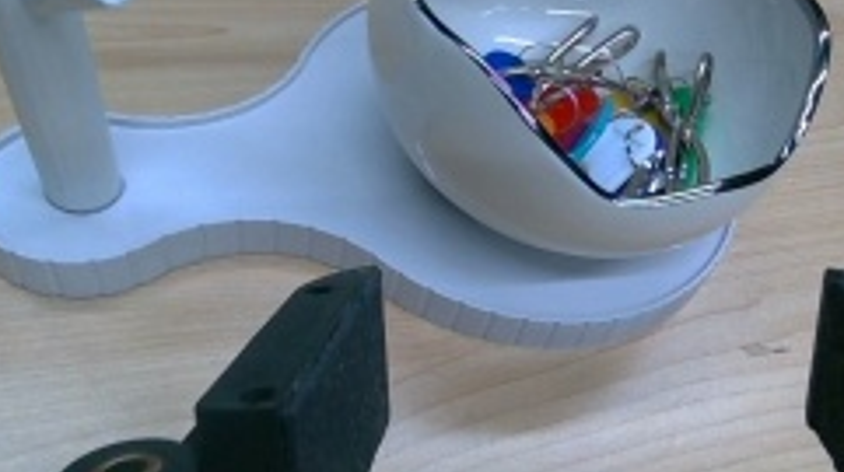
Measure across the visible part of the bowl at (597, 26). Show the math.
True size ≈ 13.4 cm
Opposite edges: (372, 59), (828, 59)
Size in the image = 828 − 372 = 456 px
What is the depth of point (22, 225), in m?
0.204
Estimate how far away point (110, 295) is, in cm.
21.4
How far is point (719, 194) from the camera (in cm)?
20.1
